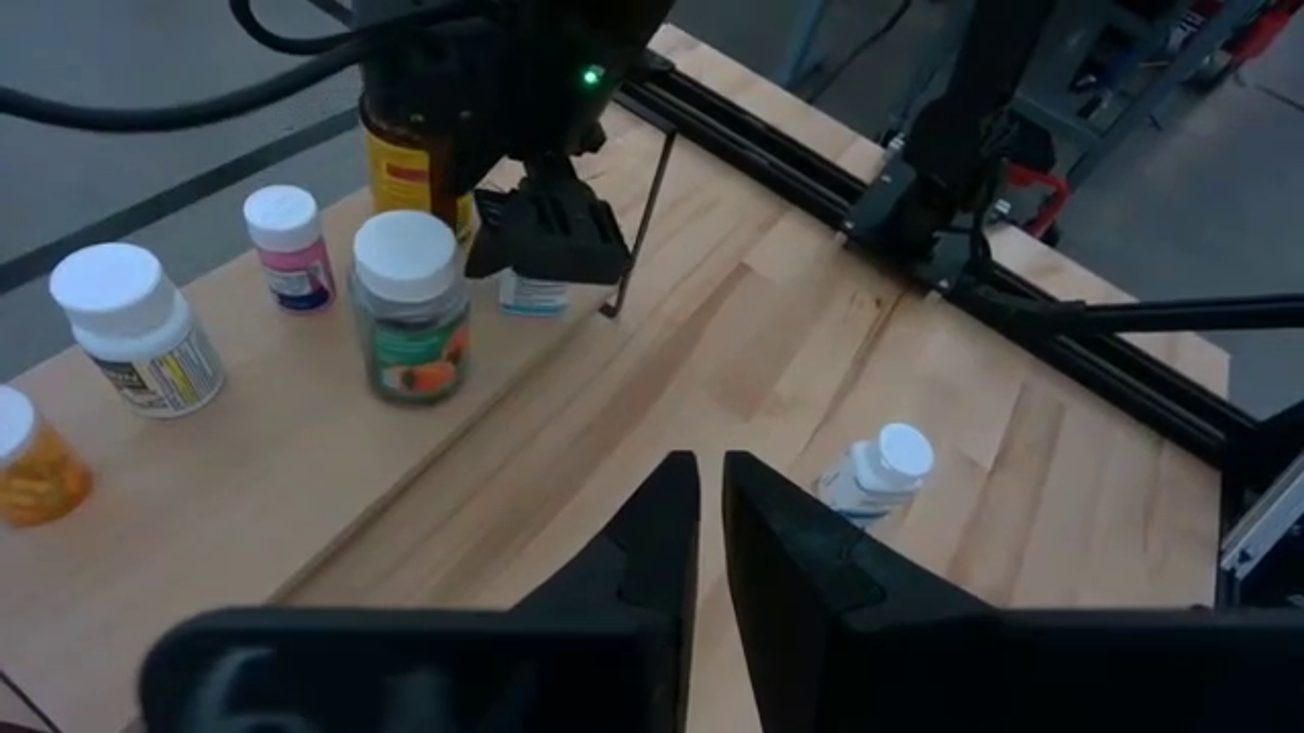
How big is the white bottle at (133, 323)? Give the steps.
Real size ~ 10.1 cm
Edges: (82, 251), (195, 410)
Size in pixels = sqrt((195 - 82)**2 + (410 - 251)**2) = 195 px
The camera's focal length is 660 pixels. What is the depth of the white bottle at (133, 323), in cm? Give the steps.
Depth = focal length * real size / size in pixels = 660 * 10.1 / 195 = 34.2 cm
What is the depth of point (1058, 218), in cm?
243.0
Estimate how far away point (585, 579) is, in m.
0.064
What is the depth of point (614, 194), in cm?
63.7
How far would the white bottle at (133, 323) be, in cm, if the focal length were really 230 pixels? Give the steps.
Depth = focal length * real size / size in pixels = 230 * 10.1 / 195 = 11.9 cm
